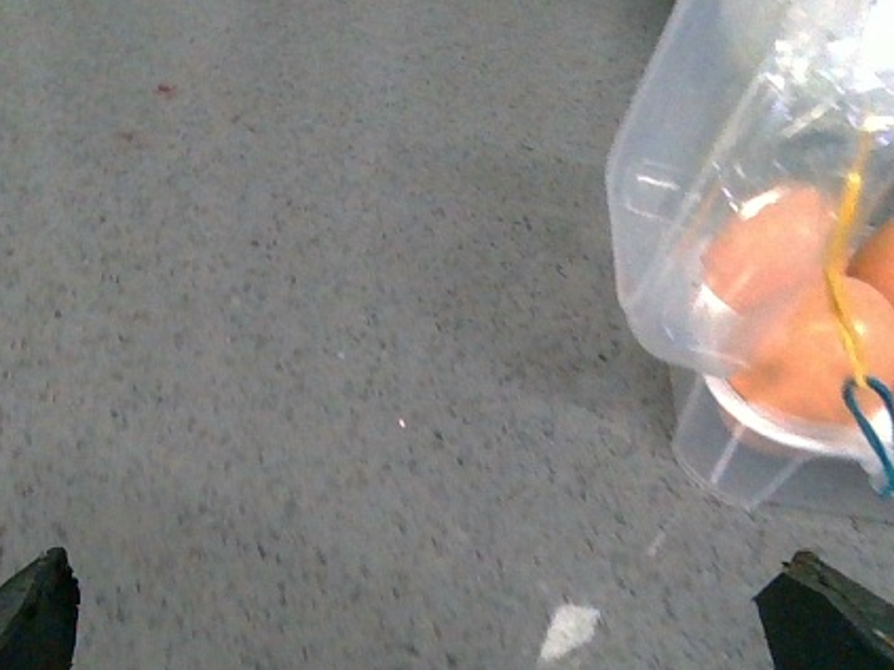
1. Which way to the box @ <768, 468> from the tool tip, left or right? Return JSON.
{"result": "right"}
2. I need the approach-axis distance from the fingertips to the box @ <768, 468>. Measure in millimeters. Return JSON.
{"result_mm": 110}
